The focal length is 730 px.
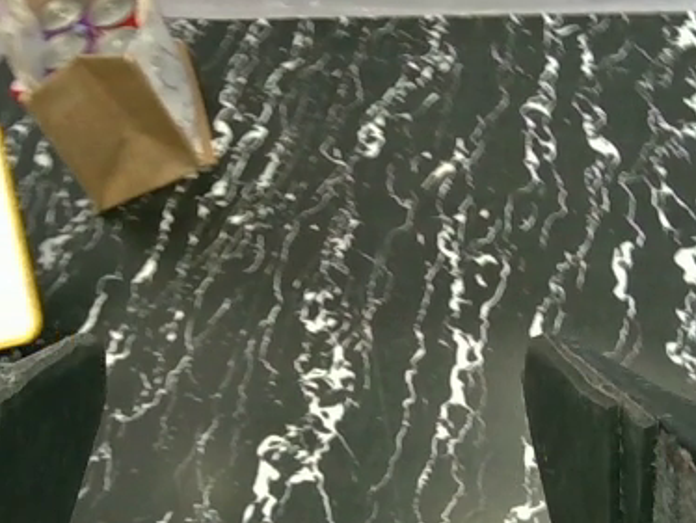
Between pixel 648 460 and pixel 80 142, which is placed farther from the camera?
pixel 80 142

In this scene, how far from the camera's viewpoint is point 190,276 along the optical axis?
2.249ft

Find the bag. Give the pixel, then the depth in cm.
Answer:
[121, 127], 71.6 cm

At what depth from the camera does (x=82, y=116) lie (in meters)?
0.684

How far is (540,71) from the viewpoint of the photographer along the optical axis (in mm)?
709

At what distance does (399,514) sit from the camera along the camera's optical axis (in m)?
0.517

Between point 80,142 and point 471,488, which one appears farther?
point 80,142

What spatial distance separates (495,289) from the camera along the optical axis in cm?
59.4

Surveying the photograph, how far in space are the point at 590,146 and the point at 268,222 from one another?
301 mm

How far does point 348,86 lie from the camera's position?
30.25 inches

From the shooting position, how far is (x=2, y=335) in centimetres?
66.7

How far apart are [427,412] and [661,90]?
1.201ft

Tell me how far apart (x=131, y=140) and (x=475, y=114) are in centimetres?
34.0

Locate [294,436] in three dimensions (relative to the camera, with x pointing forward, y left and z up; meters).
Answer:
(0.571, 0.041, -0.136)

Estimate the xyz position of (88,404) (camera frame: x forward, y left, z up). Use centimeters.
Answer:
(14.3, 5.1, -2.8)

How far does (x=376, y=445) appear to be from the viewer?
0.548 meters

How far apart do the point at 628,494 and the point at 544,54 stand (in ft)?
2.240

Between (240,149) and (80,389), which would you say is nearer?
(80,389)
